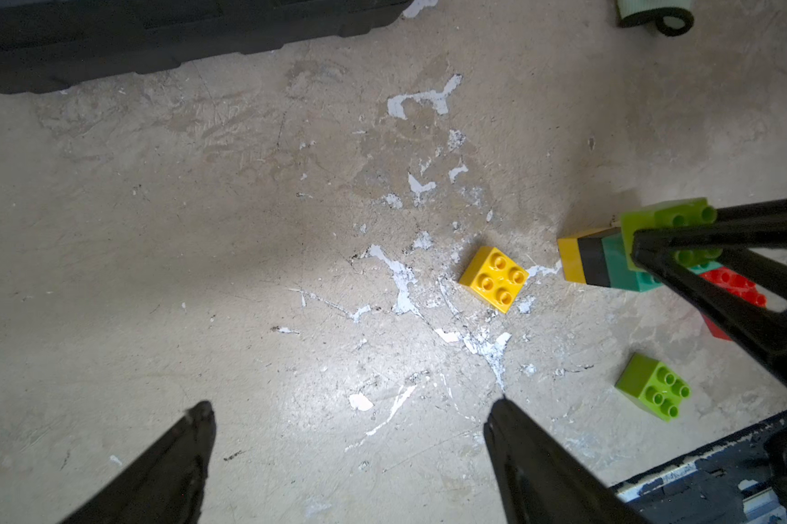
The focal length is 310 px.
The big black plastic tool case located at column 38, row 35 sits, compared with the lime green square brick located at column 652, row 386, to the left in the photo.
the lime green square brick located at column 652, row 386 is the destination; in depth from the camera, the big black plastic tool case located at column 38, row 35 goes farther
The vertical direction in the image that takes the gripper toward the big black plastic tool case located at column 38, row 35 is up.
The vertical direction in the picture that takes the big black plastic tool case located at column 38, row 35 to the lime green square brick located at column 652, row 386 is down.
